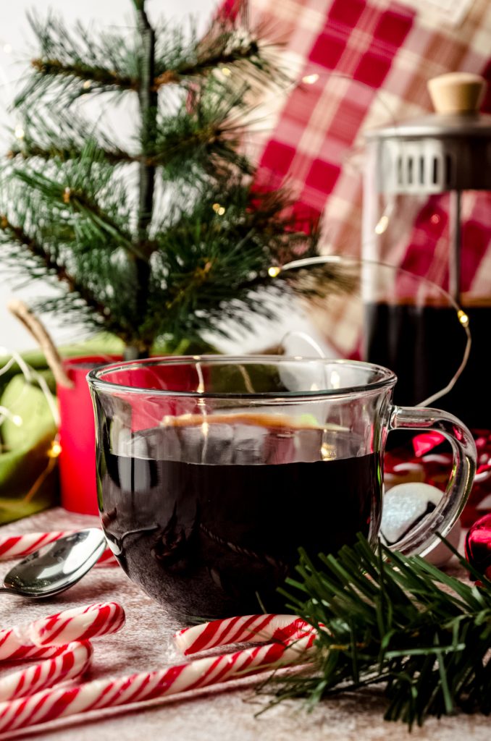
Depth to the clear glass handle, please. Use millimeters. Number only.

478

how about the glass coffee mug, is it farther than 270 mm from the camera

Yes.

what depth is the spot at x=82, y=453 at
Use millimeters. Number only.

626

Depth check: which is nearer the camera, the spot at x=245, y=227 or the spot at x=334, y=141?

spot at x=245, y=227

What's the depth to the wooden knob on french press in millimeters? Number only.

699

Give me the depth of the spot at x=55, y=516. Use millimeters. Number only.

634

Measure how far the clear glass handle at pixel x=455, y=480 and the glass coffee mug at pixel x=250, y=471 are from each other. Use millimeters. Number only.

81

